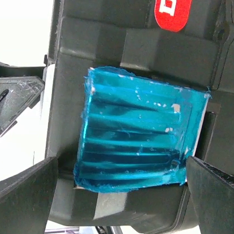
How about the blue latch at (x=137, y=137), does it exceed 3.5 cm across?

Yep.

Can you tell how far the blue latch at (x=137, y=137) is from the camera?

About 14.2 cm.

